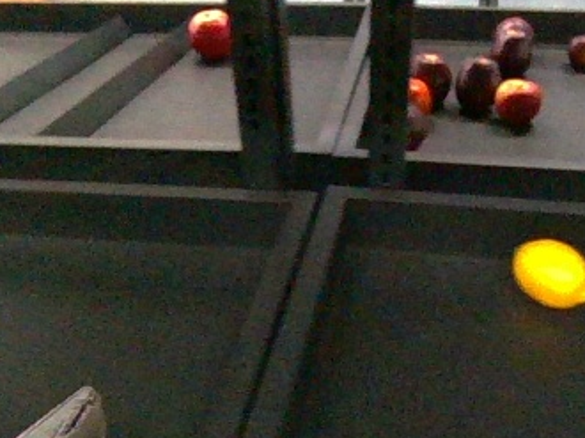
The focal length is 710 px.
[INFO] pixel x=514, y=103 distance to camera: 43 inches
[INFO] more distant of pixel x=509, y=94 / pixel x=527, y=323: Pixel x=509, y=94
[INFO] farther object (pixel x=71, y=408 | pixel x=520, y=323): Pixel x=520, y=323
[INFO] foreground pick, pixel x=245, y=172 vs pixel x=518, y=64: Pixel x=245, y=172
